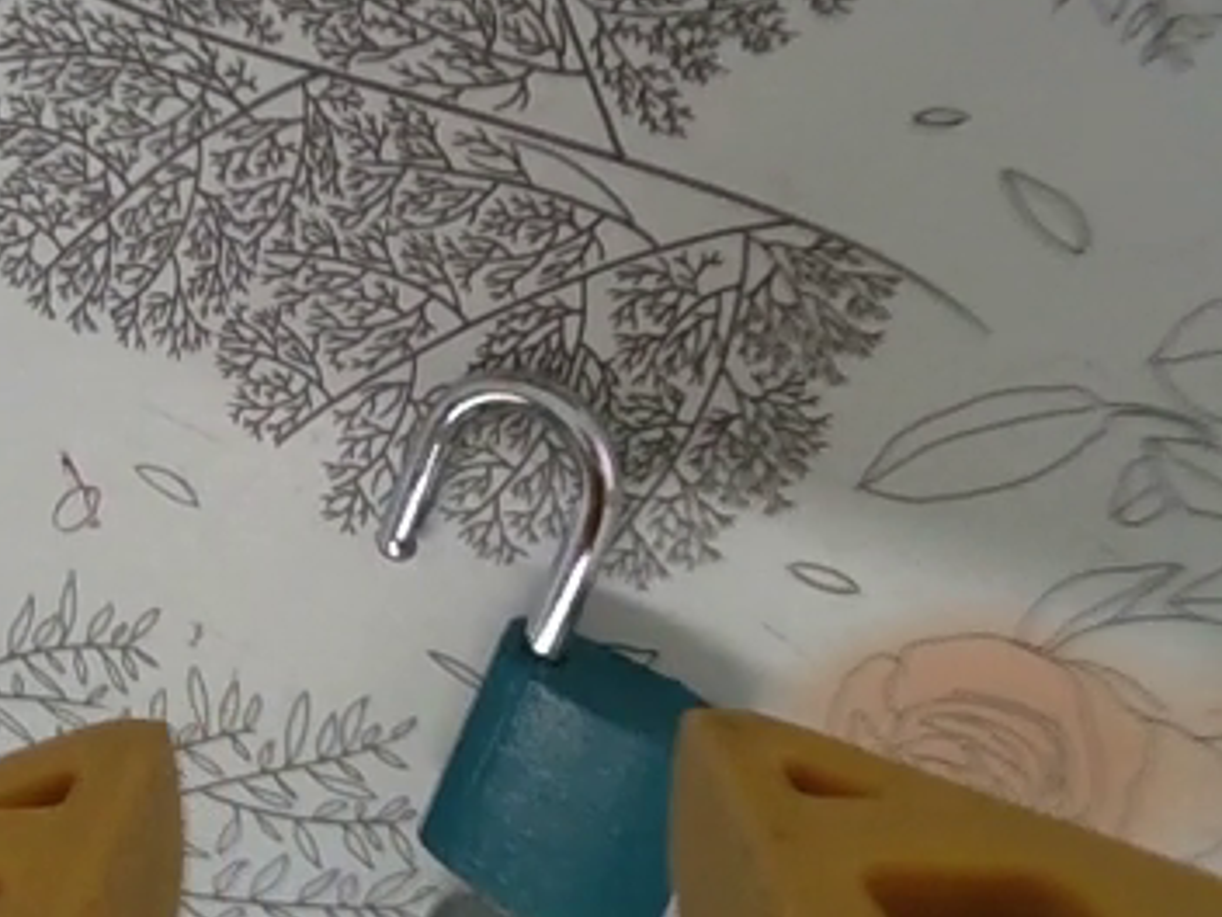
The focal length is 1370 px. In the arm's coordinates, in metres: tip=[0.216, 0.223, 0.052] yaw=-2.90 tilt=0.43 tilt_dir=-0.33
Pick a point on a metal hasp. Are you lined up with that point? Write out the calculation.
Metal hasp: at (473, 397)
Spot straight below the gripper: (578, 562)
Gap right in the picture: about -0.010 m
Gap up in the picture: about 0.014 m
Picture right, in the arm's axes = (cos(yaw), sin(yaw)) = (cos(-2.90), sin(-2.90)) = (-0.971, -0.239)
Picture up, in the arm's axes = (-sin(yaw), cos(yaw)) = (0.239, -0.971)
Move = gap right * picture right + gap up * picture up = -0.010 * (-0.971, -0.239) + 0.014 * (0.239, -0.971) = (0.013, -0.011) m
Target = tip + move = (0.216, 0.223) + (0.013, -0.011) = (0.229, 0.212) m
Length of the move = sqrt(0.013^2 + (-0.011)^2) = 0.017 m
Lined up (within 0.02 m)? 0.017 < 0.02, so yes
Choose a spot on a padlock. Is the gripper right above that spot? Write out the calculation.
Padlock: at (550, 804)
Spot straight below the gripper: (578, 562)
Gap right in the picture: about 0.000 m
Gap up in the picture: about -0.021 m
Picture right, in the arm's axes = (cos(yaw), sin(yaw)) = (cos(-2.90), sin(-2.90)) = (-0.971, -0.239)
Picture up, in the arm's axes = (-sin(yaw), cos(yaw)) = (0.239, -0.971)
Move = gap right * picture right + gap up * picture up = 0.000 * (-0.971, -0.239) + (-0.021) * (0.239, -0.971) = (-0.005, 0.020) m
Target = tip + move = (0.216, 0.223) + (-0.005, 0.020) = (0.211, 0.243) m
Length of the move = sqrt((-0.005)^2 + 0.020^2) = 0.021 m
Lined up (within 0.02 m)? 0.021 >= 0.02, so no
